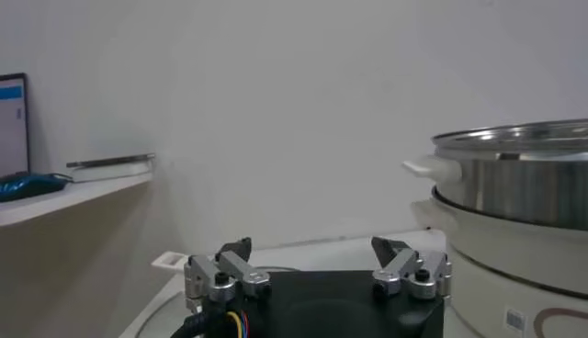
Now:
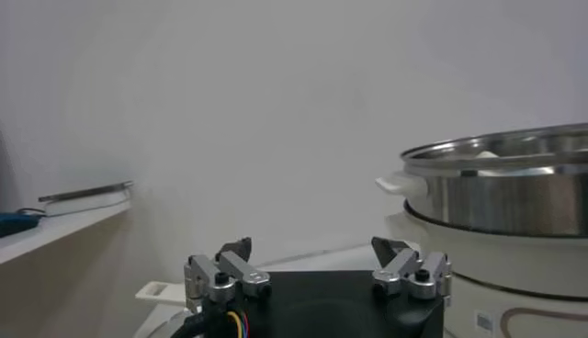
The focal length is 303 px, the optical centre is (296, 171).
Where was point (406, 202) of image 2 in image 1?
[435, 189]
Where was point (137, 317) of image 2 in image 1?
[154, 286]
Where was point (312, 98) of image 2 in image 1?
[340, 78]
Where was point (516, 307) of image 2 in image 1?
[553, 307]
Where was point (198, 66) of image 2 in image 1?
[225, 40]
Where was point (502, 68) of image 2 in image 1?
[550, 54]
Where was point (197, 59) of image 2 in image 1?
[225, 32]
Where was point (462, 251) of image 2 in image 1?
[494, 241]
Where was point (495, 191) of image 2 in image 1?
[540, 177]
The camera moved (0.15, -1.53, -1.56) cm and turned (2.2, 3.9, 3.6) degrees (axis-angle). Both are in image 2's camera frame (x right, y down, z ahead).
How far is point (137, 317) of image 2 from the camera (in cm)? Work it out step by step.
In image 1: (154, 286)
Lens distortion: small
Corrected for the turn = (154, 286) rotated by (-2.2, -3.9, -3.6) degrees = (134, 314)
Parallax in x = 134 − 137 = -3 px, too small to triangulate
Depth by eye ≈ 69.3 cm
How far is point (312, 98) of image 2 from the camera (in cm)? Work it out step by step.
In image 1: (340, 78)
Lens distortion: small
Corrected for the turn = (340, 78) rotated by (-2.2, -3.9, -3.6) degrees = (313, 89)
Parallax in y = 89 − 98 = -9 px, too small to triangulate
Depth by eye ≈ 66.8 cm
